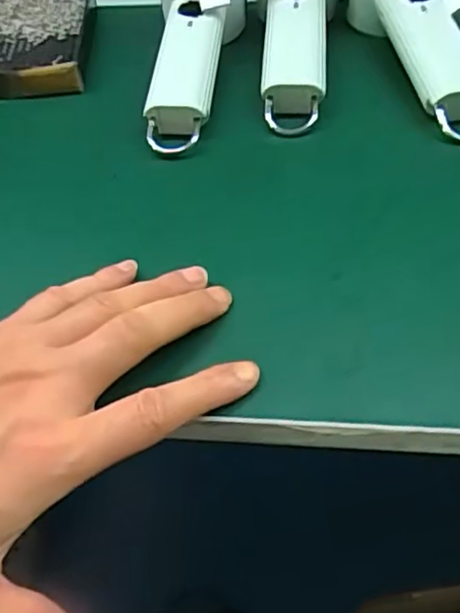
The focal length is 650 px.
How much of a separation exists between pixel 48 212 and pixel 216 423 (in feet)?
0.722

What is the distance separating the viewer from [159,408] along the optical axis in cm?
26.8

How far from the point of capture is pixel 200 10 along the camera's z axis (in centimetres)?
44.8

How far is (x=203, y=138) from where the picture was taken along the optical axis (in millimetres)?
415

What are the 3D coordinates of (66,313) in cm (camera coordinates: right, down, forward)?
(-7.3, 0.3, 28.6)

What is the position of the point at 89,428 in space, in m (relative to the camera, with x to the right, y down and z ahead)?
(-0.055, 0.047, 0.254)

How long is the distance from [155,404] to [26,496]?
6.0 centimetres

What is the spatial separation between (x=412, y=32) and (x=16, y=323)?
0.323 meters

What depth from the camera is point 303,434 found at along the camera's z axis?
0.929 ft

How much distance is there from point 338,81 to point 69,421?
0.300 metres

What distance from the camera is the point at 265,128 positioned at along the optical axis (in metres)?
0.420

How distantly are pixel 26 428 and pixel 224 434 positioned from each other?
0.283 ft

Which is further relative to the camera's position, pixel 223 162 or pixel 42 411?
pixel 223 162

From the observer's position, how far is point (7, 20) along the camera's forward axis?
50.3 centimetres

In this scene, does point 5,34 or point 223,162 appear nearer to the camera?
point 223,162

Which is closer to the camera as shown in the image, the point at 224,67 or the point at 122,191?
the point at 122,191

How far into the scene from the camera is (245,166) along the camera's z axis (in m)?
0.412

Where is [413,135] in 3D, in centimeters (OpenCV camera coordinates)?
(11.5, -10.8, 40.8)

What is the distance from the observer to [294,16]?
438 millimetres

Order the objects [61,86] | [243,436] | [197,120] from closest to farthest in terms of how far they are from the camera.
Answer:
[243,436], [197,120], [61,86]

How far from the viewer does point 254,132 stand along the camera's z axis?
1.379ft

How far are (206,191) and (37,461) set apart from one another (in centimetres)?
22.5

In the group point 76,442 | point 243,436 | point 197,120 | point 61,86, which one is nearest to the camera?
point 76,442
